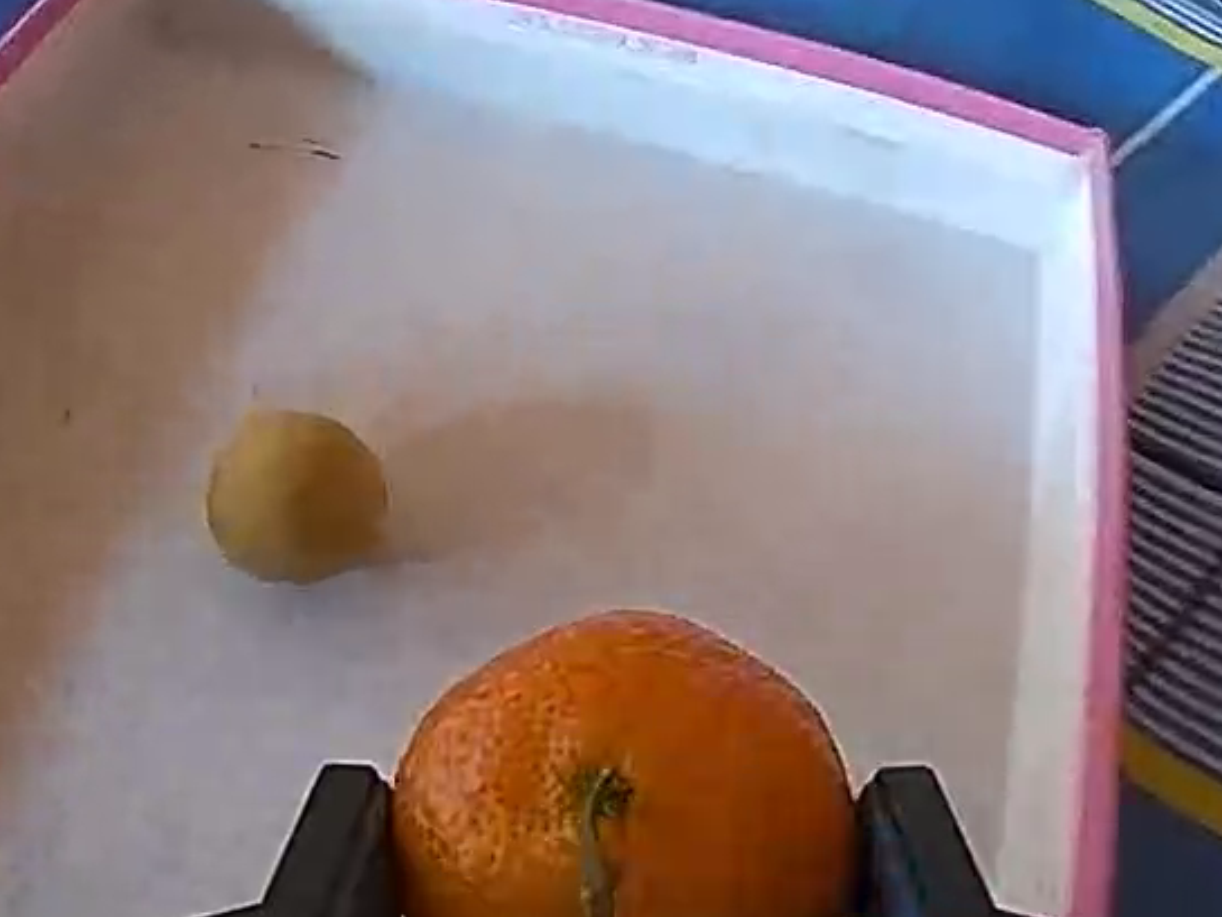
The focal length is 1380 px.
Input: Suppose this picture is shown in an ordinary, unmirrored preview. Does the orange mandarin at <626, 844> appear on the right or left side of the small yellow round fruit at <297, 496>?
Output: right
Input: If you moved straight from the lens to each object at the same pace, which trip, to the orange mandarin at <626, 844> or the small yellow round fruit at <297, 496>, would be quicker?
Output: the orange mandarin
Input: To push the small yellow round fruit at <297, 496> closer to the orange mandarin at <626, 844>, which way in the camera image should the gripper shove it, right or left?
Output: right
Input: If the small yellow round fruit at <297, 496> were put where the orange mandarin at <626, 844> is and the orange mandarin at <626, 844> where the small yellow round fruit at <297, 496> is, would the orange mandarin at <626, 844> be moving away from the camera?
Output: yes
